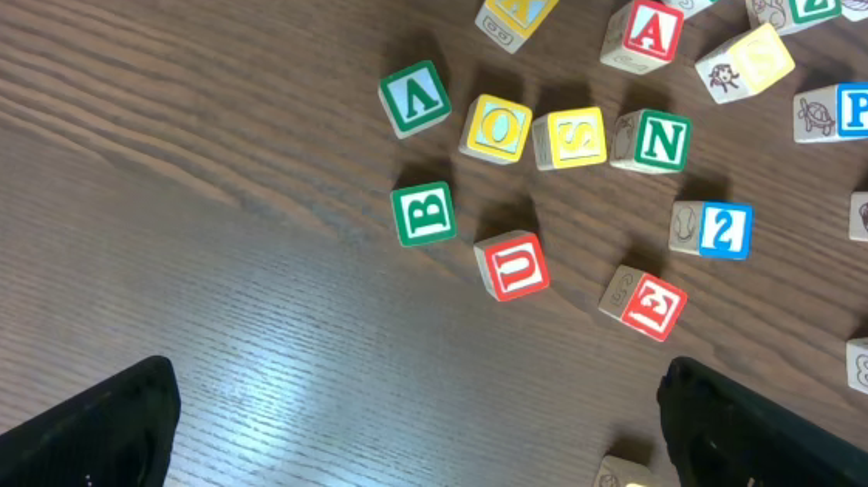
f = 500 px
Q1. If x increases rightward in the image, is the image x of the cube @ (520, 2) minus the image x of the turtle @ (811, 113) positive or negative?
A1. negative

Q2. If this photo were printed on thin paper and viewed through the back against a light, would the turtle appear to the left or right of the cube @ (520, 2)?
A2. left

